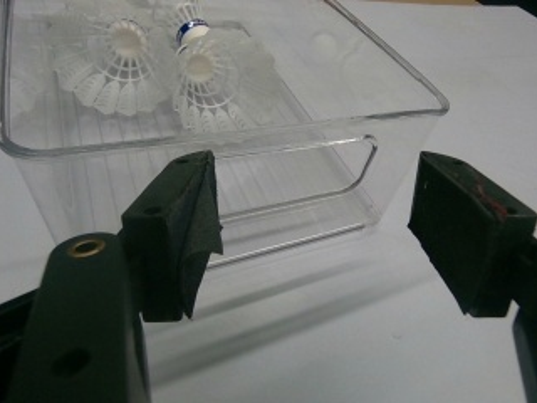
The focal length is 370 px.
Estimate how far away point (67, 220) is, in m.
0.107
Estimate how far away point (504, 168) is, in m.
0.275
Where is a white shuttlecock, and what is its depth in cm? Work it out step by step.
Location: (104, 42)
Edge pixels: (55, 53), (160, 61)
Span in the image = √((160 - 55)² + (61 - 53)²) = 105 px
Physical span ≈ 5.9 cm
Depth = focal length · physical span / span in the image = 370 · 5.9 / 105 = 20.8 cm
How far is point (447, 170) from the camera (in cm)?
9.6
